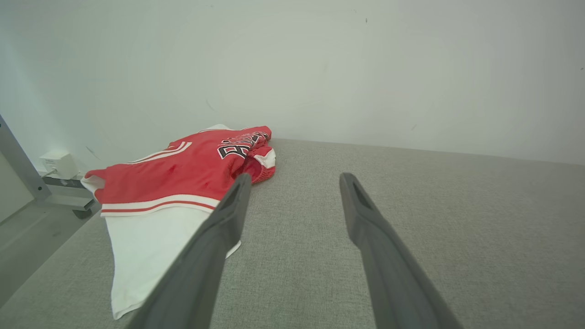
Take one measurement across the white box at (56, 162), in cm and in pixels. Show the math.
Actual span ~ 11.6 cm
Opposite edges: (51, 151), (65, 179)
Apparent span = sqrt((65 - 51)**2 + (179 - 151)**2) = 31 px
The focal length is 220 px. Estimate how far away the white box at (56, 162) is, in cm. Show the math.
Distance from the camera = focal length * actual span / apparent span = 220 * 11.6 / 31 = 82.3 cm
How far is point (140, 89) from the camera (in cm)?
63.7
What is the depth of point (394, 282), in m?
0.061
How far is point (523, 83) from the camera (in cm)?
53.8
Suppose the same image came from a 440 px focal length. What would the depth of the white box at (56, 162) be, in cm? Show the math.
Distance from the camera = focal length * actual span / apparent span = 440 * 11.6 / 31 = 164.6 cm
